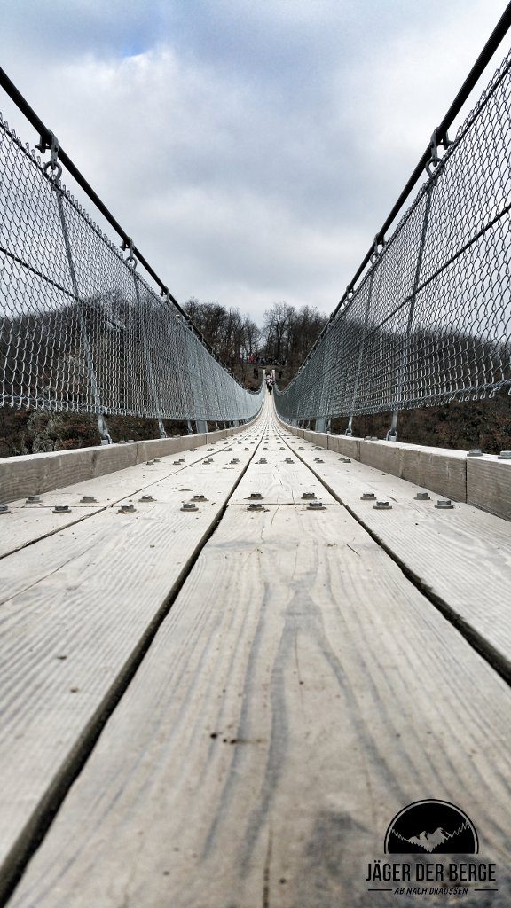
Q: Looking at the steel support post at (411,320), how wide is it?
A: 0.02 meters
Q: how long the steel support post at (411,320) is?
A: 1.05 meters
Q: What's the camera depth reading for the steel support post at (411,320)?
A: 2.20 meters
